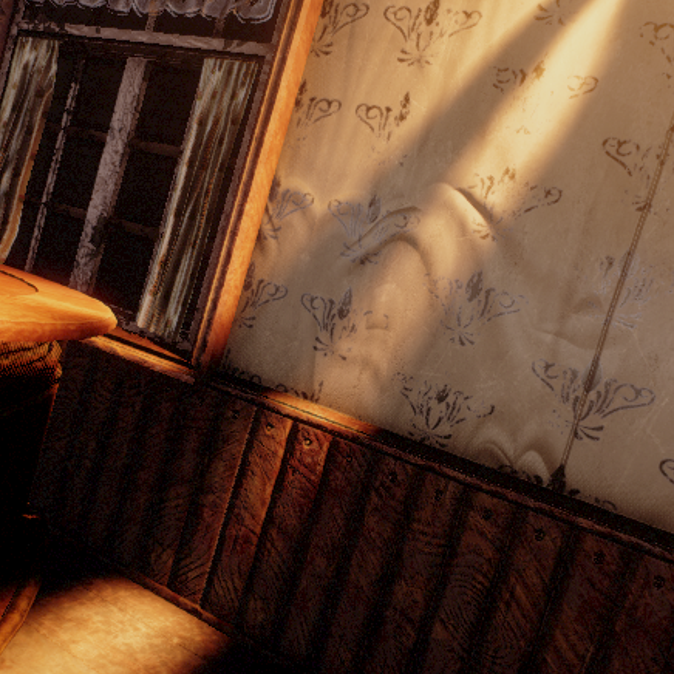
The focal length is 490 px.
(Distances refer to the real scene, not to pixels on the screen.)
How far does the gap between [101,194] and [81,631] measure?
64.8 inches

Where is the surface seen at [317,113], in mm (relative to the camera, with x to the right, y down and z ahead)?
(-61, -779, 1805)

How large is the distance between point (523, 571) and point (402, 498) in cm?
40

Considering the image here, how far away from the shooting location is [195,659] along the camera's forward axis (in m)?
1.55

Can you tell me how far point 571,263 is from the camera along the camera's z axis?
56.3 inches

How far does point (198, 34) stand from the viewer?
161 inches

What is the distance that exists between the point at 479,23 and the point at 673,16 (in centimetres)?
54

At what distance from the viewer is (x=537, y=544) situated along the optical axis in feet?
4.42

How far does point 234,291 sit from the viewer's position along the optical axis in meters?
1.82

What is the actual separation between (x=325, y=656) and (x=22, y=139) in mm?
2430

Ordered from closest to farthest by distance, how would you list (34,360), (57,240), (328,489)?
(34,360) < (328,489) < (57,240)

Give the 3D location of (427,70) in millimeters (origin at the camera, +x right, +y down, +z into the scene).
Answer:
(302, -865, 1663)

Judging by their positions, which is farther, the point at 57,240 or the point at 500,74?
the point at 57,240

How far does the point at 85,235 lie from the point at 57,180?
13.9 inches

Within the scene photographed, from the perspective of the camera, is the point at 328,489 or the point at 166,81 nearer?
the point at 328,489

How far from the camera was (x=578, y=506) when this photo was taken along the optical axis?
4.38 ft

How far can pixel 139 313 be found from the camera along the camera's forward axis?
1.95 meters

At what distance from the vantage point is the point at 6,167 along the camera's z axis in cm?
231

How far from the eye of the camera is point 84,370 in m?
2.06

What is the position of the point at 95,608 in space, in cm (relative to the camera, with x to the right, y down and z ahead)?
(-81, 92, 167)

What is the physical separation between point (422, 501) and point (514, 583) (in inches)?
13.5

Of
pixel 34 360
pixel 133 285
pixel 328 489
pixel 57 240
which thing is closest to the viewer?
pixel 34 360
